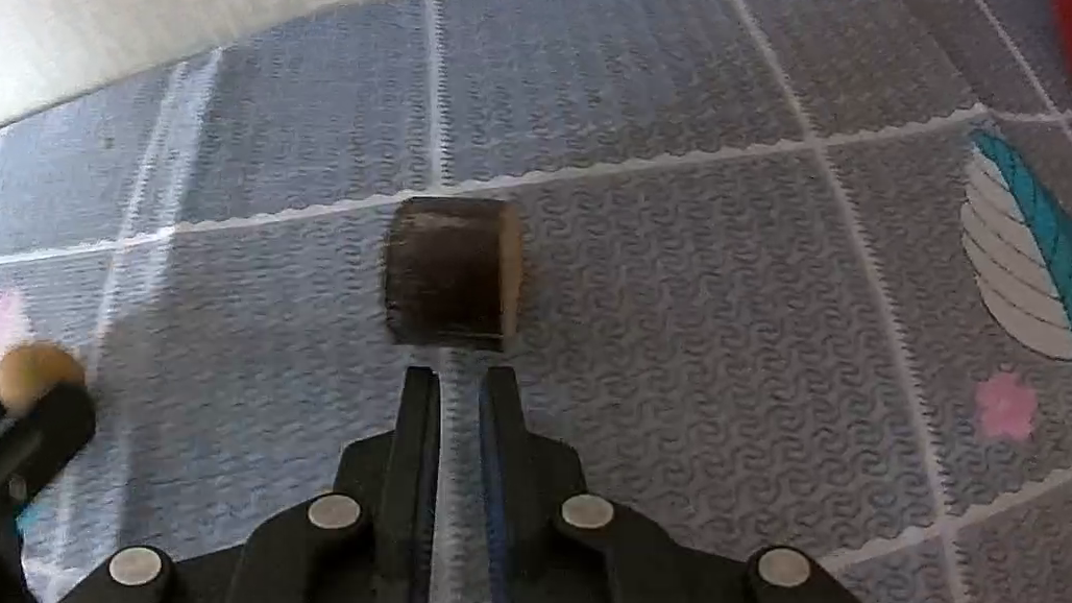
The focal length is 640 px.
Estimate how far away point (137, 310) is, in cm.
17.2
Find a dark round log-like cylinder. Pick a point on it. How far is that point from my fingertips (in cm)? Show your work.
Where the fingertips would meet: pixel (463, 392), depth: about 12.9 cm
Dark round log-like cylinder: pixel (451, 251), depth: about 12.6 cm
Ahead = object depth - fingertip depth = 12.6 - 12.9 = -0.3 cm
Right of the fingertips: about -0.2 cm
Down from the fingertips: about -2.9 cm
Straight-line distance = sqrt(ahead^2 + right^2 + down^2) = sqrt((-0.3)^2 + (-0.2)^2 + (-2.9)^2) = 2.9 cm
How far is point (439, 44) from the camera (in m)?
0.213
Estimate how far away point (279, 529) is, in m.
0.072
